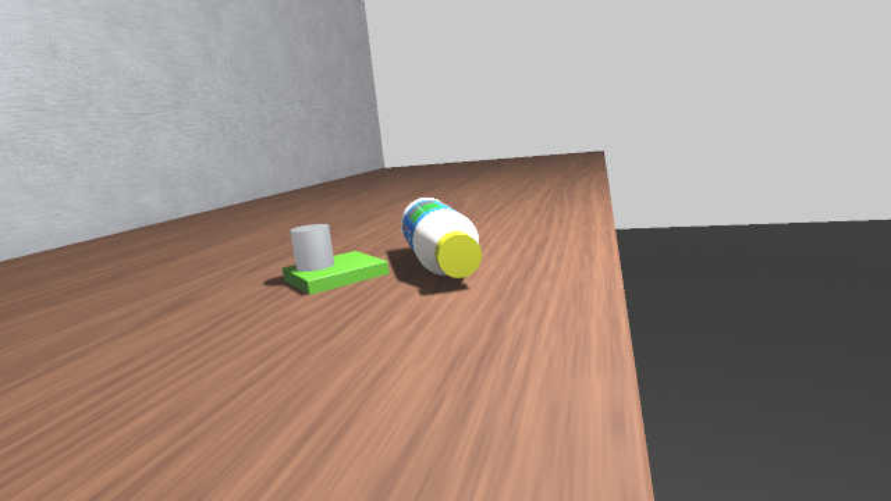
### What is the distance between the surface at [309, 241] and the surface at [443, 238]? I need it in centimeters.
approx. 11 cm

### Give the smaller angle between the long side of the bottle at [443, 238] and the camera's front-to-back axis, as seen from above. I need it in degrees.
approx. 10°

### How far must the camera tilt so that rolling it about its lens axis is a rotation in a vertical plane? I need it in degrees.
approx. 13°

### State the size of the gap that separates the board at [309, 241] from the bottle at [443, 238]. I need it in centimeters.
approx. 2 cm

